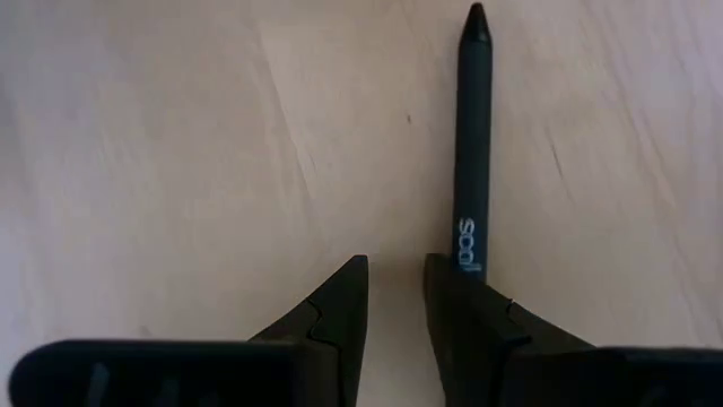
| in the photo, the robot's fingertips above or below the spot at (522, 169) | Below |
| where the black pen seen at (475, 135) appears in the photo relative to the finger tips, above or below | Above |
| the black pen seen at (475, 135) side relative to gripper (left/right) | Right |
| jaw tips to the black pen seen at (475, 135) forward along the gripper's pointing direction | 0.3 in |
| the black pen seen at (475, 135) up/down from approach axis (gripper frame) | 1.5 in up |
